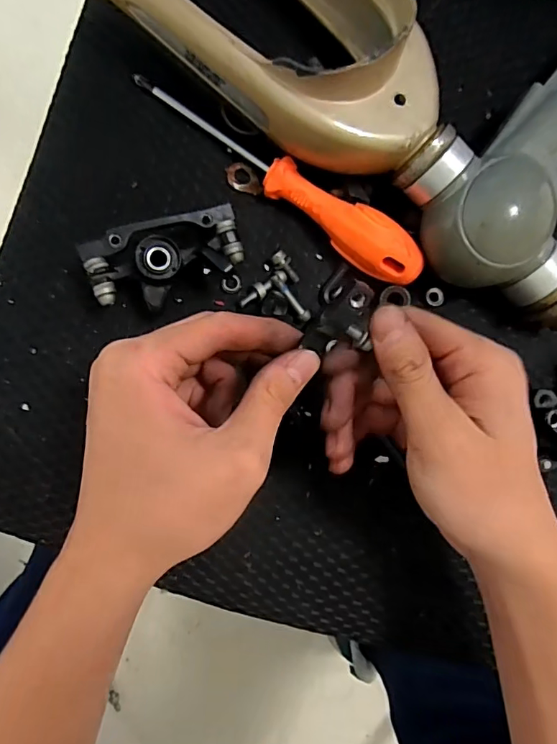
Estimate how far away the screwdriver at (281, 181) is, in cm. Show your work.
Opposite edges: (133, 78), (422, 272)
Actual size across the line of sight ≈ 20.4 cm
Size in pixels = √((422 − 133)² + (272 − 78)²) = 348 px
Focal length ≈ 480 px
Distance from the camera = focal length × actual size / size in pixels = 480 × 20.4 / 348 = 28.1 cm
